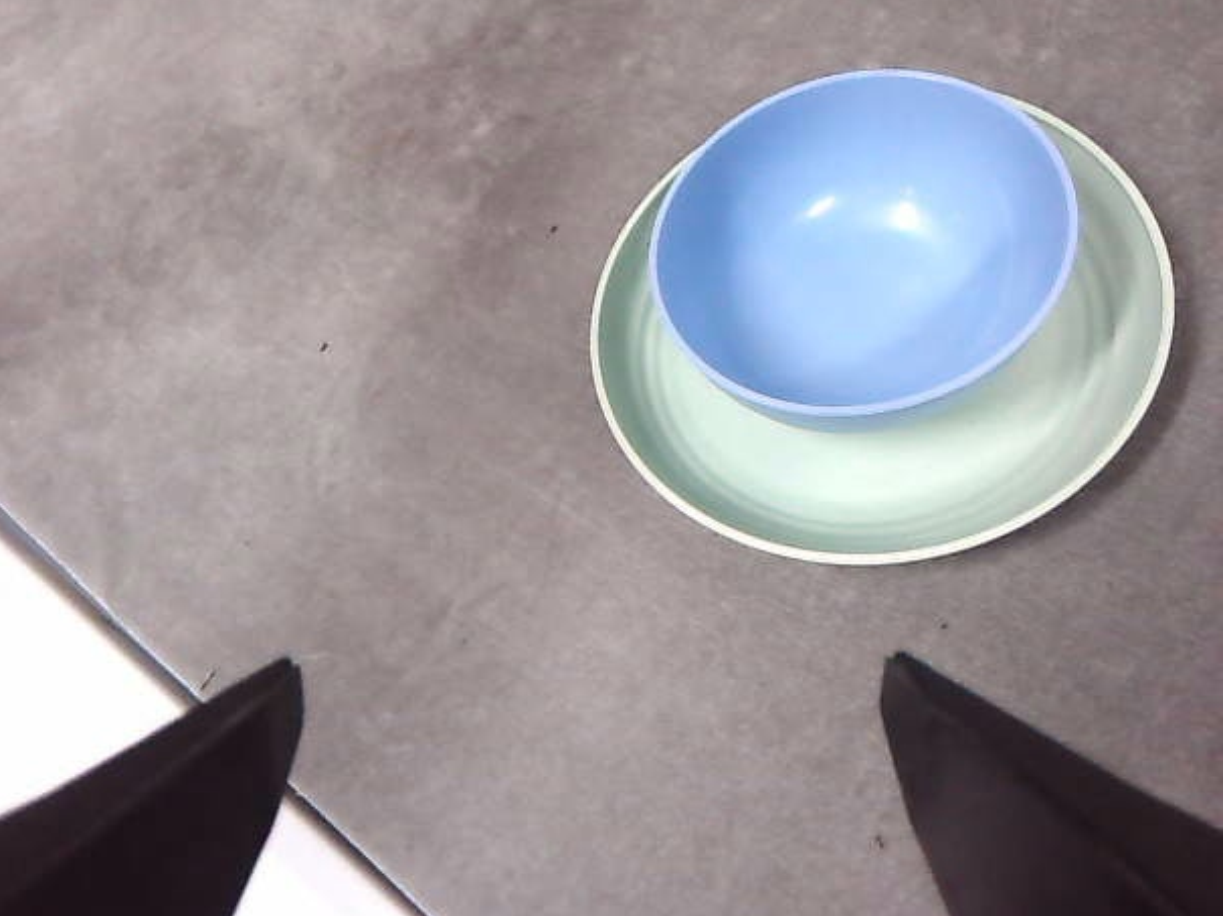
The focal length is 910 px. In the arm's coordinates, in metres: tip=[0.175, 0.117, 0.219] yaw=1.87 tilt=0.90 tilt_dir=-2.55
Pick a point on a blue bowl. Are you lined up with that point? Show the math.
Blue bowl: at (862, 247)
Where the gripper would land if lowered vertically: (800, 836)
Offset right in the picture ≈ 0.046 m
Offset up in the picture ≈ 0.215 m
Picture right, in the arm's axes = (cos(yaw), sin(yaw)) = (cos(1.87), sin(1.87)) = (-0.295, 0.956)
Picture up, in the arm's axes = (-sin(yaw), cos(yaw)) = (-0.956, -0.295)
Move = offset right · picture right + offset up · picture up = 0.046 · (-0.295, 0.956) + 0.215 · (-0.956, -0.295) = (-0.219, -0.019) m
Target = tip + move = (0.175, 0.117) + (-0.219, -0.019) = (-0.044, 0.098) m
Distance to move = √((-0.219)² + (-0.019)²) = 0.220 m
Lined up (within 0.02 m)? 0.220 ≥ 0.02, so no
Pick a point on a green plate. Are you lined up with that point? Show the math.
Green plate: at (936, 484)
Where the gripper would land if lowered vertically: (800, 836)
Offset right in the picture ≈ 0.058 m
Offset up in the picture ≈ 0.111 m
Picture right, in the arm's axes = (cos(yaw), sin(yaw)) = (cos(1.87), sin(1.87)) = (-0.295, 0.956)
Picture up, in the arm's axes = (-sin(yaw), cos(yaw)) = (-0.956, -0.295)
Move = offset right · picture right + offset up · picture up = 0.058 · (-0.295, 0.956) + 0.111 · (-0.956, -0.295) = (-0.123, 0.023) m
Target = tip + move = (0.175, 0.117) + (-0.123, 0.023) = (0.052, 0.140) m
Distance to move = √((-0.123)² + 0.023²) = 0.125 m
Lined up (within 0.02 m)? 0.125 ≥ 0.02, so no
